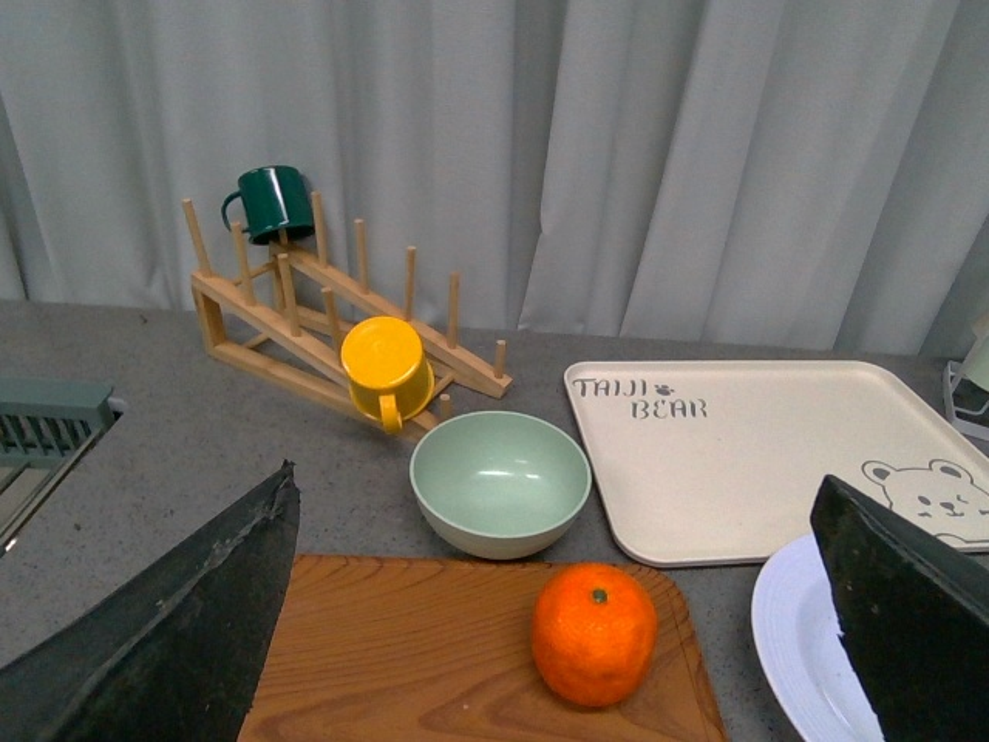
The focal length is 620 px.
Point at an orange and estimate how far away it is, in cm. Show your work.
Position in the image: (595, 625)
Opposite edges: (594, 563), (594, 705)
Size in the image = 705 − 563 = 142 px
True size ≈ 7.5 cm
Distance = focal length × true size ÷ size in the image = 620 × 7.5 ÷ 142 = 32.7 cm
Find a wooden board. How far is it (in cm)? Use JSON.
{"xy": [393, 648], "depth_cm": 38.2}
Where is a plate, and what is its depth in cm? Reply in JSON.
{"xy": [815, 684], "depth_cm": 36.1}
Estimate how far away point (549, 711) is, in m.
0.356
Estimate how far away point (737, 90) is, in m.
0.594
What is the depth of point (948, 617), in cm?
7.2
